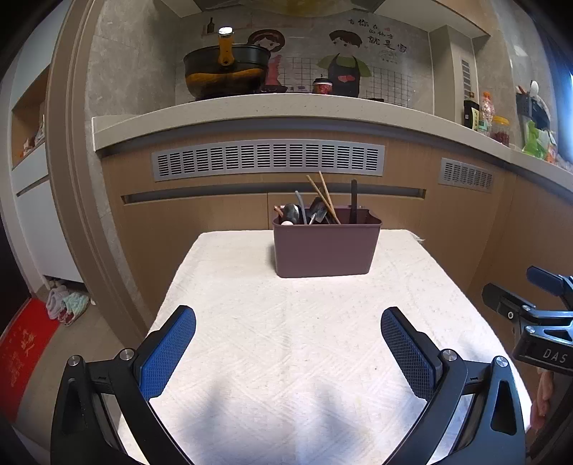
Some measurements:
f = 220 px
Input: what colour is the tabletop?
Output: white or off-white
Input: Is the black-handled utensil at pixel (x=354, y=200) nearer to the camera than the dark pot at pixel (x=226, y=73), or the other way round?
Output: the black-handled utensil
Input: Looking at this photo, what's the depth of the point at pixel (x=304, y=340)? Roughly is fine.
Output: 0.27 metres
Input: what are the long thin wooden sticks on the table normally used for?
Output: They look like chopsticks, which are used for picking up food when eating or cooking.
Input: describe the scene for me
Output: A kitchen-like area with a table in front of a curved, wood-toned counter with vent grilles. A container of utensils stands on the table, and a pan, bottles and other items sit on the counter above. Cartoon figures decorate the wall behind, and black gripper jaws show at the bottom and right edges.
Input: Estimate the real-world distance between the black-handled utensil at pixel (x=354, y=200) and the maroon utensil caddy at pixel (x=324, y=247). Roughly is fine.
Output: 0.12 metres
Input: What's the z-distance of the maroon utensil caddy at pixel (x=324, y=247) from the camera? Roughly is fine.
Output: 0.36 metres
